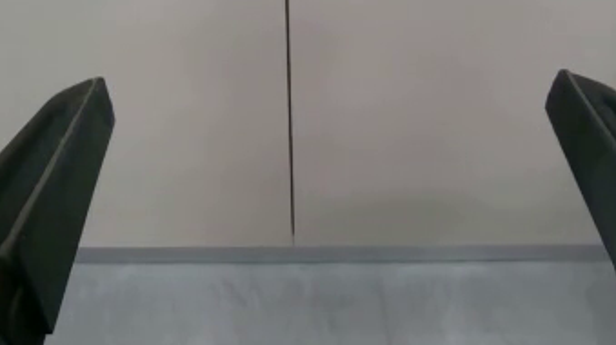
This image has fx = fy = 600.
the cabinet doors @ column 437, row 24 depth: 50.0 centimeters
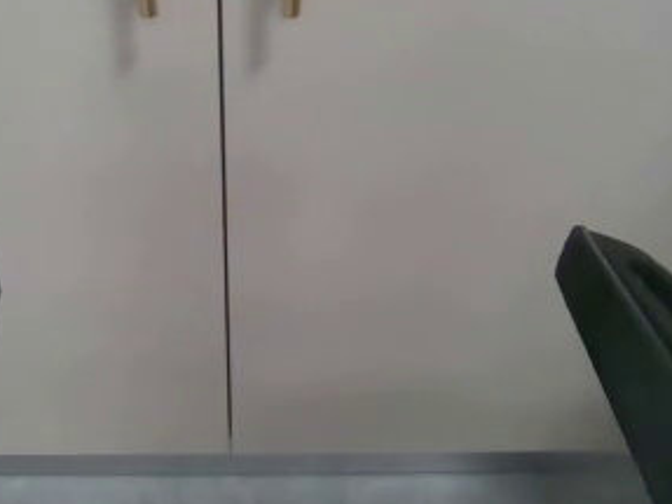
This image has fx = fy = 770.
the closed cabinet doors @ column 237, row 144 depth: 48.7 centimeters
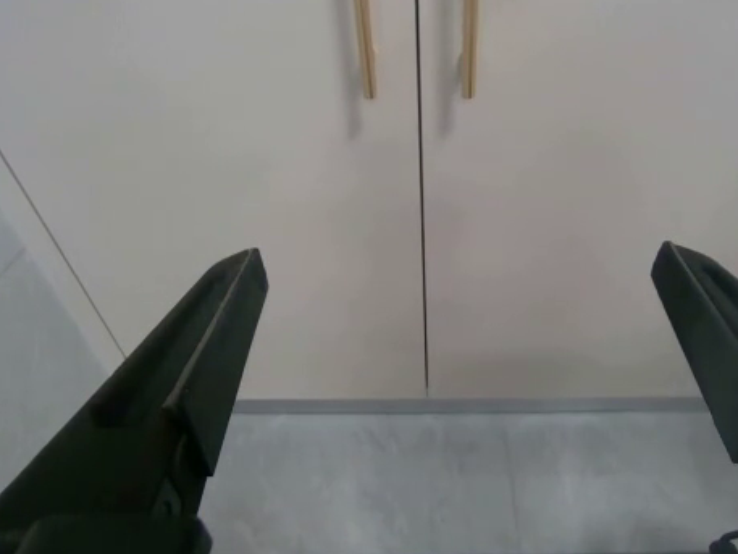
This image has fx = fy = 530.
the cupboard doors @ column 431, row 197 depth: 49.6 centimeters
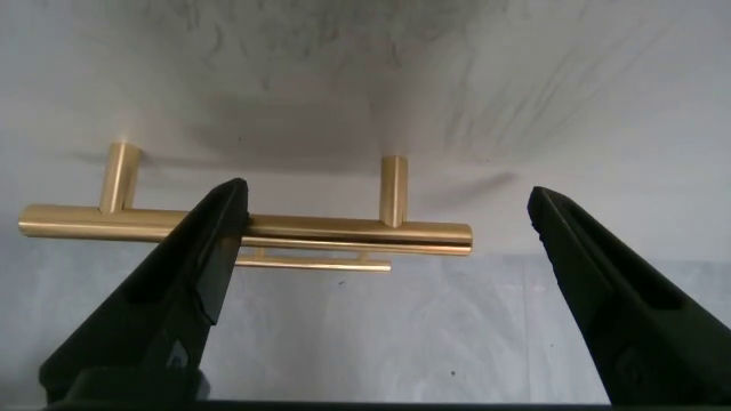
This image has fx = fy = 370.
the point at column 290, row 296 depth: 50.2 centimeters
